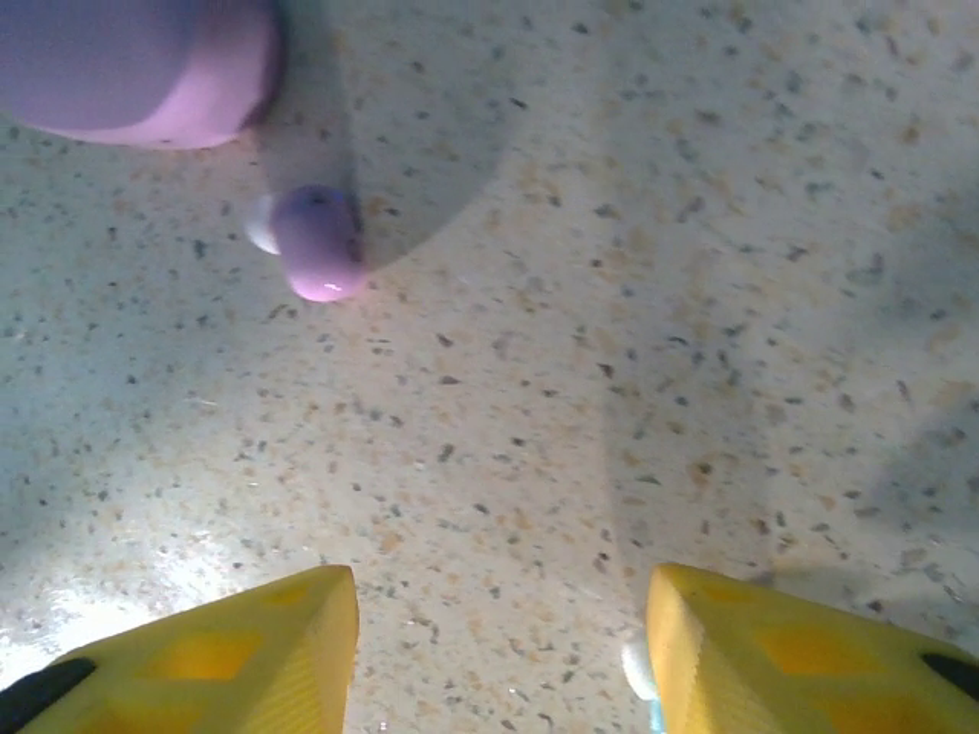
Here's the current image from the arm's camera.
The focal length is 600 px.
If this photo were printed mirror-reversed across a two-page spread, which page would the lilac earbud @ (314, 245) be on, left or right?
right
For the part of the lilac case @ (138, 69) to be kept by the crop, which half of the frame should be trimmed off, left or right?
right
